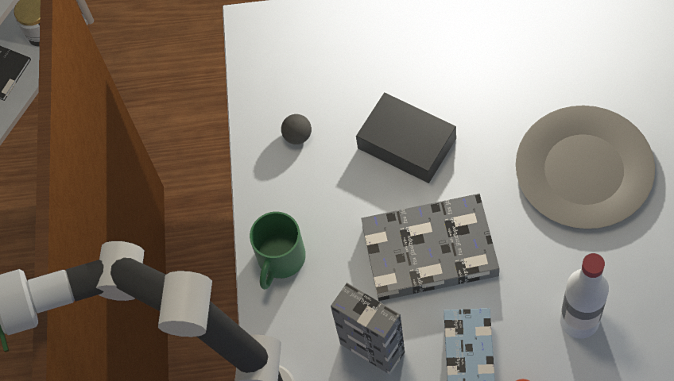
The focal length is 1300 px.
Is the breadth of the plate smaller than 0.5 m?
yes
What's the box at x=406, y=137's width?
0.14 m
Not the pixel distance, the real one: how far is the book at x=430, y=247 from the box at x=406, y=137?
0.19 m
